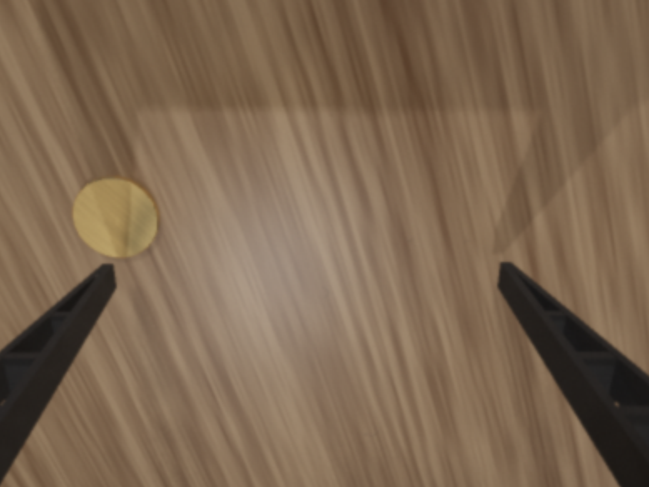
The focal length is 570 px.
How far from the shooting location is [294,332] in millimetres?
145

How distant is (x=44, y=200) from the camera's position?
0.130 meters

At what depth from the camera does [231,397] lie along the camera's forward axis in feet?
0.503

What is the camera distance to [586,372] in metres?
0.093

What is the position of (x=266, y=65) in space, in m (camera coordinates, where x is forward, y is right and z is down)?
(0.118, -0.012, -0.038)

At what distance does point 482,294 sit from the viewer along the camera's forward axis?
0.141 m

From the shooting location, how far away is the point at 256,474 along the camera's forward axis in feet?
0.538

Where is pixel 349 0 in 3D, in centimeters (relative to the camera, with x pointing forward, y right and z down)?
(11.3, 0.5, -4.9)

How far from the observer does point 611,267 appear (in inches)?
5.46

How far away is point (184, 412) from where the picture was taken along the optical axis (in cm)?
15.5
